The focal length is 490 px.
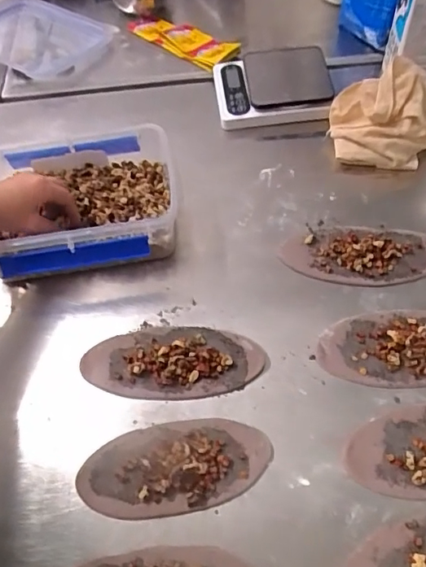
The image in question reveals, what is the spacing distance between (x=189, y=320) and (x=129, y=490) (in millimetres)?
201

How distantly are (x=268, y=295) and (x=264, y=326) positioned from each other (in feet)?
0.155

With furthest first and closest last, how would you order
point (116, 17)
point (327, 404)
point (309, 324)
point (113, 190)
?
point (116, 17) → point (113, 190) → point (309, 324) → point (327, 404)

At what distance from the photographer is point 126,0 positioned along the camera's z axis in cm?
89.7

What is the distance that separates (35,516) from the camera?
0.463m

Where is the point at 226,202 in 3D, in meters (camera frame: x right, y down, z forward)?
(0.018, -0.110, 0.682)

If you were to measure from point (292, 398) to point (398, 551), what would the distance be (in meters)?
0.171

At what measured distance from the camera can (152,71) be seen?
0.856 m

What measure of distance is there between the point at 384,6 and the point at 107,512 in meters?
0.783

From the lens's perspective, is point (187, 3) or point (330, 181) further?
point (187, 3)

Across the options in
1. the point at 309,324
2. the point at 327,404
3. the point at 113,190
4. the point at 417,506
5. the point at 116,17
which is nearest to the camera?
the point at 417,506

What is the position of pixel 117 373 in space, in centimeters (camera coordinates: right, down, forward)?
(-10.5, 10.1, 53.6)

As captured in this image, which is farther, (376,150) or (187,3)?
(187,3)

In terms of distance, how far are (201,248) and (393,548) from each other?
395 mm

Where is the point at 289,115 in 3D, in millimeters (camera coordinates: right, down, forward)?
(114, -248, 743)

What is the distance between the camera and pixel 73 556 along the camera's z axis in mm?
443

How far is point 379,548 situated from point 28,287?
1.637ft

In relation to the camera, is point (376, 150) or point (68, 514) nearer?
point (68, 514)

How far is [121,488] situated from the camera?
0.468 meters

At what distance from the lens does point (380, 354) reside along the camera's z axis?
0.527 m

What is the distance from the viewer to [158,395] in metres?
0.524

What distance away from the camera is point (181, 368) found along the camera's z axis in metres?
0.526

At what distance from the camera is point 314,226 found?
2.105ft
